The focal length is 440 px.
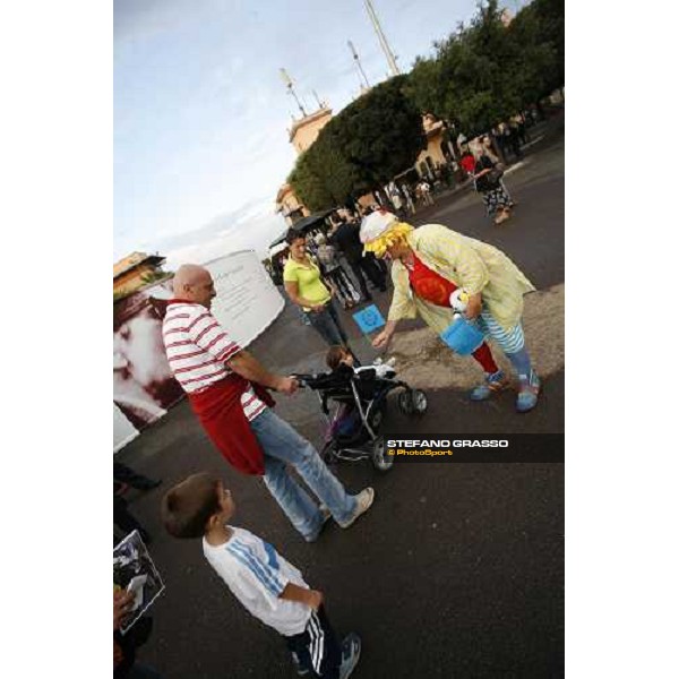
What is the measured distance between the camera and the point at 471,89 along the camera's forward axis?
1906 cm

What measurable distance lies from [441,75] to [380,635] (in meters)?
21.7

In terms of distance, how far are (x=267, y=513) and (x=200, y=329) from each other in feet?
7.59

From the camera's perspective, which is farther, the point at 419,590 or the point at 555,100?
the point at 555,100

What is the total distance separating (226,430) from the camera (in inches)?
99.1

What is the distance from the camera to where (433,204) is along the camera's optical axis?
21.8 meters

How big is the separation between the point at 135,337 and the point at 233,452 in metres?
6.26

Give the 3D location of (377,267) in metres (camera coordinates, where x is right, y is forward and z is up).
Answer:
(0.77, 8.91, 1.45)

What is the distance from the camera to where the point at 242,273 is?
10711 mm

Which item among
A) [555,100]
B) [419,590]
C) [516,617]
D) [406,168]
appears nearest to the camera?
[516,617]

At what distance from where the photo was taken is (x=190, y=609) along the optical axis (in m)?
3.31

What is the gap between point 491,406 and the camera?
12.0ft

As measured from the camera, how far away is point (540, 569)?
7.51 feet

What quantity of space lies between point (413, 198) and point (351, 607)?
26341mm

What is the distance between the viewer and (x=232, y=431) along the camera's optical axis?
252cm

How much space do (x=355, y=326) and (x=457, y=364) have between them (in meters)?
3.16

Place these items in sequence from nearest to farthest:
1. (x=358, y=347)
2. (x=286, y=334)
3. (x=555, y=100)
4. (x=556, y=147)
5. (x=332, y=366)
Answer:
1. (x=332, y=366)
2. (x=358, y=347)
3. (x=286, y=334)
4. (x=556, y=147)
5. (x=555, y=100)

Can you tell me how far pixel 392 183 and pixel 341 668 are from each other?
25387 mm

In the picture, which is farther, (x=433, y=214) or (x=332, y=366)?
(x=433, y=214)

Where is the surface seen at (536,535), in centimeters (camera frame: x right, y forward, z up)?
(111, 246, -110)

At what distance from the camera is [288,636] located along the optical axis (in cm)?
192

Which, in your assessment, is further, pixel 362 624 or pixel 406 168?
pixel 406 168

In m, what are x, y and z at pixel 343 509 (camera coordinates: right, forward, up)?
(0.03, 3.10, -1.20)
